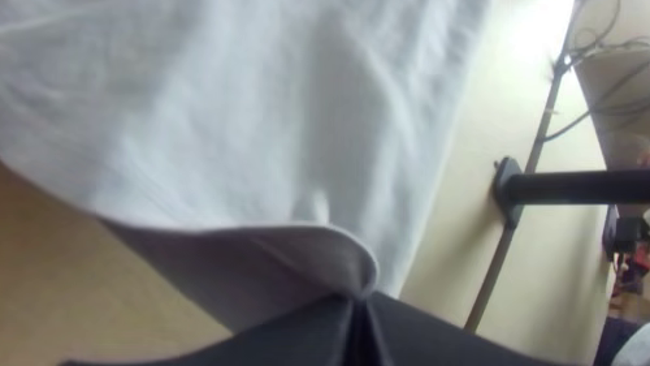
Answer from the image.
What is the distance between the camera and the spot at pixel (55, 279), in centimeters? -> About 15.7 centimeters
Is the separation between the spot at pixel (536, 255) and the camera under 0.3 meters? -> No
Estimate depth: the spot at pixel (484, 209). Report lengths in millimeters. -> About 348 millimeters
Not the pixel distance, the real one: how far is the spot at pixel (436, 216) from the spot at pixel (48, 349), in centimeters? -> About 25.1 centimeters
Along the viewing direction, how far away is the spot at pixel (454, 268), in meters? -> About 0.318 meters
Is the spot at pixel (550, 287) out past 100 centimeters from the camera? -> No
